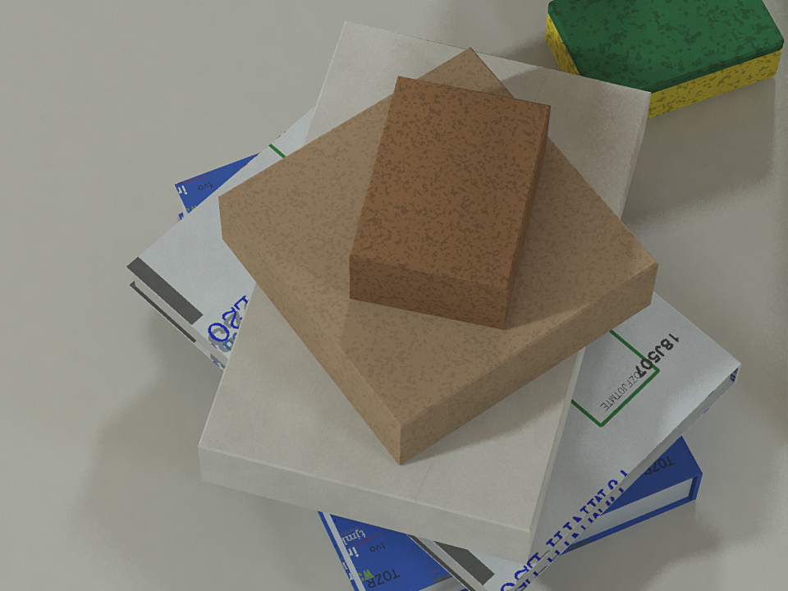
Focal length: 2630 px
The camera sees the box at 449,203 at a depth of 93.1 centimetres.
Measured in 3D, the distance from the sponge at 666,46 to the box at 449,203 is 20.3 centimetres.
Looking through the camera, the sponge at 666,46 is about 109.6 centimetres away.
